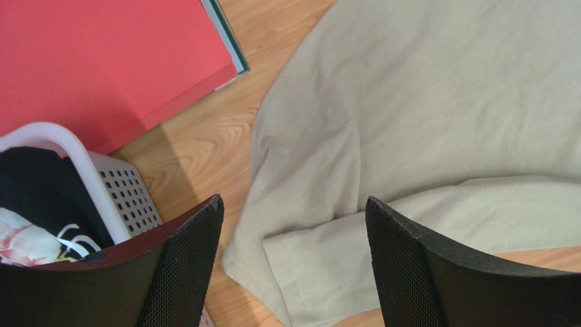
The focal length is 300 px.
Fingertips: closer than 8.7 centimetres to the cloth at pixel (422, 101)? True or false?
false

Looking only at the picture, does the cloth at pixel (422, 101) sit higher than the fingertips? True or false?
true

